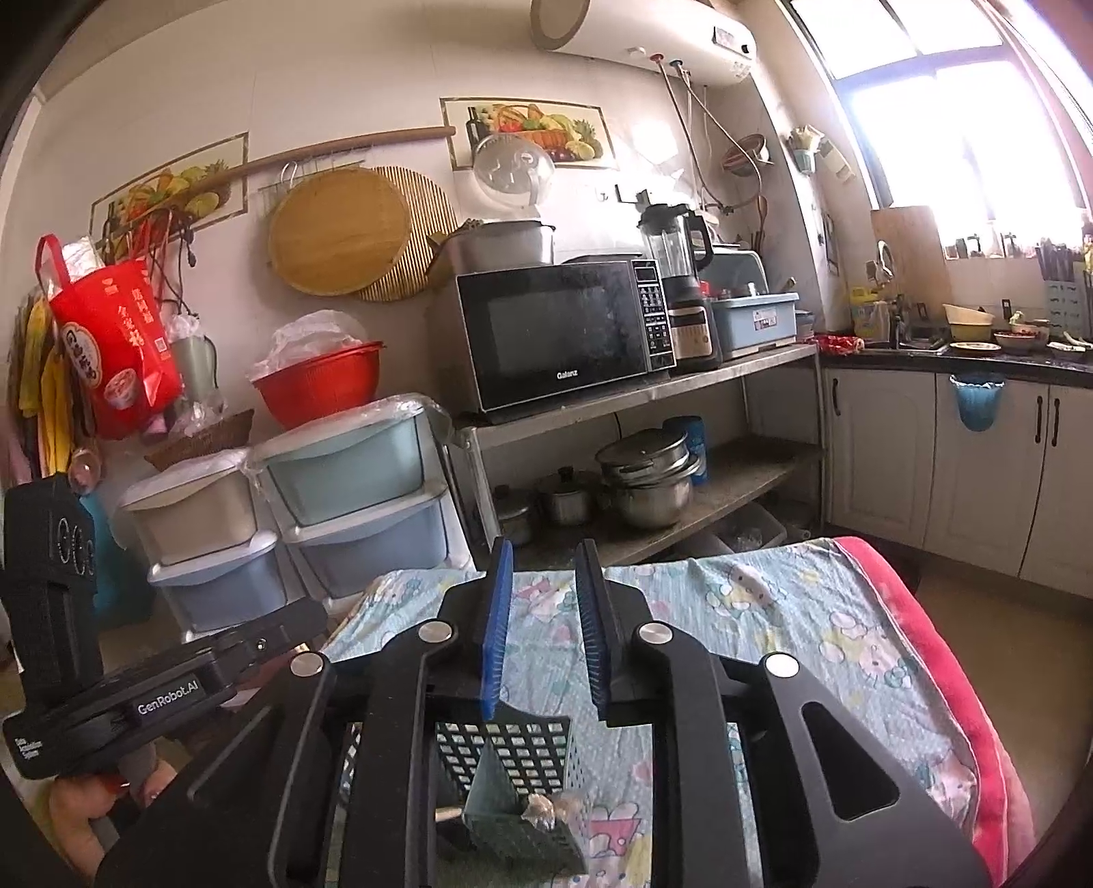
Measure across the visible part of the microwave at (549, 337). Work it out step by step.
Real size ≈ 25.6 cm
Opposite edges: (537, 266), (559, 395)
Apparent size = sqrt((559 - 537)^2 + (395 - 266)^2) = 131 px
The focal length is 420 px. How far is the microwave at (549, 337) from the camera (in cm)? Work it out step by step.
Depth = focal length * real size / apparent size = 420 * 25.6 / 131 = 82.1 cm
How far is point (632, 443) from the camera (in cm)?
104.5
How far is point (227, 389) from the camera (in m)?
0.826
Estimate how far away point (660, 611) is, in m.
0.477
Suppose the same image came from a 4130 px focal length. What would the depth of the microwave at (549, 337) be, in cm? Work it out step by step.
Depth = focal length * real size / apparent size = 4130 * 25.6 / 131 = 807.1 cm
